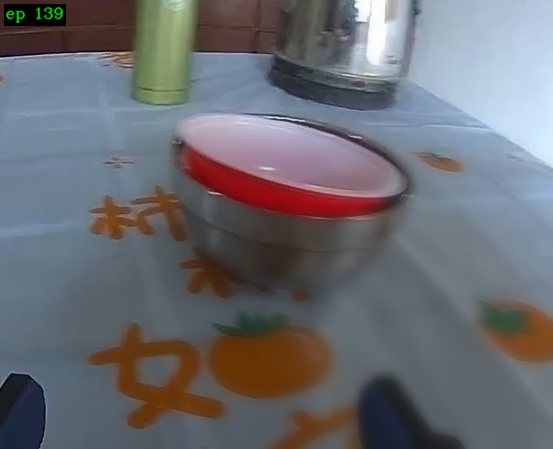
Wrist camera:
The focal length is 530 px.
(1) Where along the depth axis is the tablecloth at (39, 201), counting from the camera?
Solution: About 0.311 metres.
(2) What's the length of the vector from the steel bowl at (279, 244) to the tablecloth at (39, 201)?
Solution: About 0.174 metres.
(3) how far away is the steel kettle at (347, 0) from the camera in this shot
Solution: About 0.544 metres.
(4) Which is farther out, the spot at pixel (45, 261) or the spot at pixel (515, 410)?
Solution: The spot at pixel (45, 261).
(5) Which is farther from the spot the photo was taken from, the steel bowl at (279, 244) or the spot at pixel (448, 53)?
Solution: The spot at pixel (448, 53).
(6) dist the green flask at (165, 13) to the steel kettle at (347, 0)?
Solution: About 0.207 metres.
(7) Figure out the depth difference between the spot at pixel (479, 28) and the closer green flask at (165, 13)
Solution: About 1.532 metres.
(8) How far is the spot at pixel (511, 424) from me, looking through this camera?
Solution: About 0.210 metres.
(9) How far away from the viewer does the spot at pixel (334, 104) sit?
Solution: About 0.573 metres.
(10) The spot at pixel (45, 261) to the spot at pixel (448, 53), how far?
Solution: About 2.282 metres.
